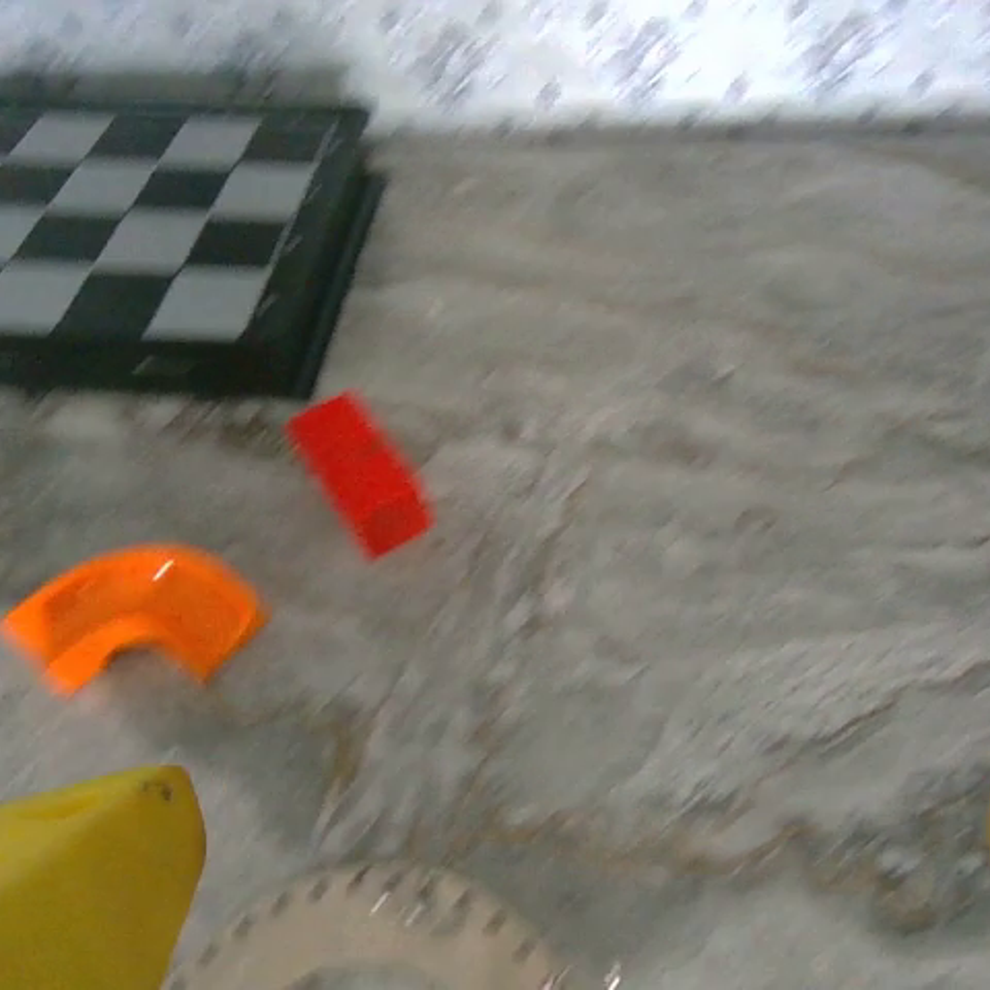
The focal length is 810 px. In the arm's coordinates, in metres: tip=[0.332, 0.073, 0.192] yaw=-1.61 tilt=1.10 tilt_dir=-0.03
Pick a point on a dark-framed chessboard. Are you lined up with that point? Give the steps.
Dark-framed chessboard: pixel (124, 248)
Spot straight below the gripper: (611, 987)
Gap right in the image ≈ -0.211 m
Gap up in the image ≈ 0.285 m
Image right, in the arm's axes = (cos(yaw), sin(yaw)) = (cos(-1.61), sin(-1.61)) = (-0.039, -0.999)
Image up, in the arm's axes = (-sin(yaw), cos(yaw)) = (0.999, -0.039)
Move = gap right × image right + gap up × image up = -0.211 × (-0.039, -0.999) + 0.285 × (0.999, -0.039) = (0.293, 0.200) m
New position = tip + move = (0.332, 0.073) + (0.293, 0.200) = (0.625, 0.273) m
Length of the move = √(0.293² + 0.200²) = 0.355 m
Lined up (within 0.02 m)? 0.355 ≥ 0.02, so no
